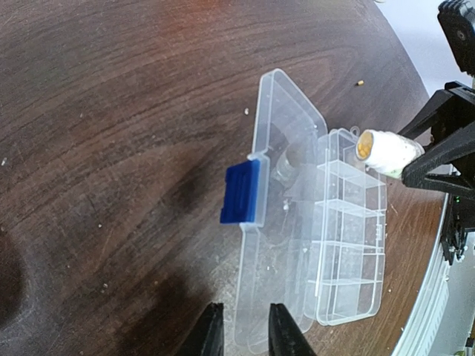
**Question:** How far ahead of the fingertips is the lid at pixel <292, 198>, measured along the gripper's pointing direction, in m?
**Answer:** 0.051m forward.

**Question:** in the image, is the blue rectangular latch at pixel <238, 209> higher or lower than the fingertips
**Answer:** The blue rectangular latch at pixel <238, 209> is higher in the image.

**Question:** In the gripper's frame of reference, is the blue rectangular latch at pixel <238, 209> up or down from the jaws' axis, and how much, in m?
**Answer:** Go 0.040m up.

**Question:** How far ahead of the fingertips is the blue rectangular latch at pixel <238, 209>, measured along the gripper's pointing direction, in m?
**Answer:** 0.018m forward.

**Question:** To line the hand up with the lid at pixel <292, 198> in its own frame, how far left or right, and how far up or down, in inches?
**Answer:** You'd move 0.9in to the right and 1.1in up.

